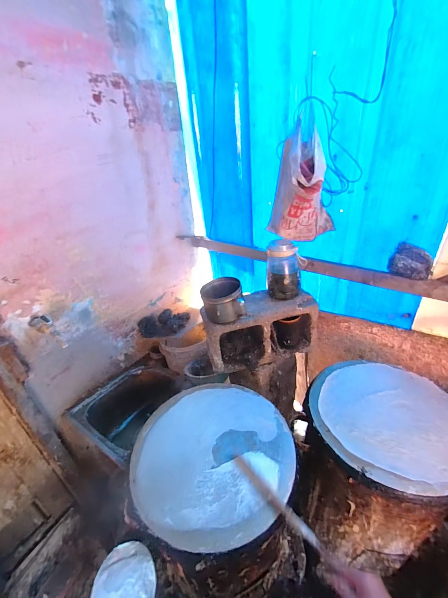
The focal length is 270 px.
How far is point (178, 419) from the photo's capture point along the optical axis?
70.7 centimetres

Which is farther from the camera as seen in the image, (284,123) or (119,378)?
(119,378)

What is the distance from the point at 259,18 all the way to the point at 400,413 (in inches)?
44.77

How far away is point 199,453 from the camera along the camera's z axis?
0.617 metres

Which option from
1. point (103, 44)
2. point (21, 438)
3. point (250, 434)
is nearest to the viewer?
point (250, 434)

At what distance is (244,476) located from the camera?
57.2cm

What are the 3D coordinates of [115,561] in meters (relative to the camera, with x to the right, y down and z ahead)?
(-0.161, 0.386, 0.399)

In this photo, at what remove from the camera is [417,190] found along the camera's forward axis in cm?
73.4

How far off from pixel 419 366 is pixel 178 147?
124.8 cm

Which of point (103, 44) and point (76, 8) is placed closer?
point (76, 8)

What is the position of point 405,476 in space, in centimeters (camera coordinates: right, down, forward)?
(37.6, 36.7, 55.9)

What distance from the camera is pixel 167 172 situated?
3.695 ft

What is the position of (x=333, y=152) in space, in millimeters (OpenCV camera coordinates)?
(326, -434, 802)

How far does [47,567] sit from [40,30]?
71.01 inches

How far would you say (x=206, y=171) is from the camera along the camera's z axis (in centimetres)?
113.8

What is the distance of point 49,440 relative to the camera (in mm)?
955

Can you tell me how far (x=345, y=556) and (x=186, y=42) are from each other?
68.26 inches

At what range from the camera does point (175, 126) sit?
1108mm

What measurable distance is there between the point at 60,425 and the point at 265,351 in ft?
2.635

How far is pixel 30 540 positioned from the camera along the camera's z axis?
1.124 metres

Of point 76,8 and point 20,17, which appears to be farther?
point 76,8

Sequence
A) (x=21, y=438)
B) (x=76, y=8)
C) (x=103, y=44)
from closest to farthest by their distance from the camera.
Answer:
(x=76, y=8)
(x=103, y=44)
(x=21, y=438)

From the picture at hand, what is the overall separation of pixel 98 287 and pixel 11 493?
843 mm
